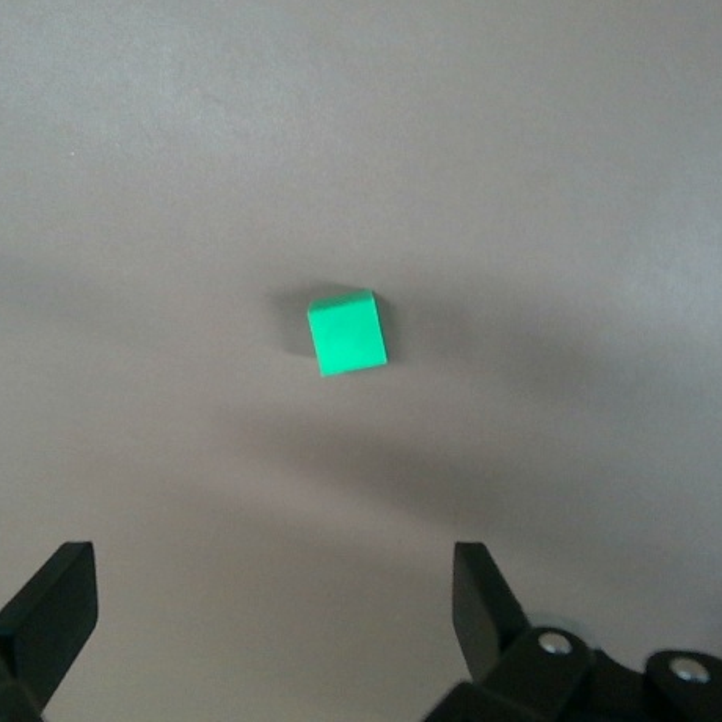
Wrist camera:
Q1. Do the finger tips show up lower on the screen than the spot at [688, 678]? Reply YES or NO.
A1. NO.

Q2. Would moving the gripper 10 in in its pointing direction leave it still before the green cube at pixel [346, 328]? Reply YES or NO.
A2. NO

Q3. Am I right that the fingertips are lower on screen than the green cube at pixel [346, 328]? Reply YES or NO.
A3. YES.

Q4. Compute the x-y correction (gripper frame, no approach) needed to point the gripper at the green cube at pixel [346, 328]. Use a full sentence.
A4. The alignment correction needed for the green cube at pixel [346, 328] in the tool frame is 2.6 cm right and 6.1 cm up.

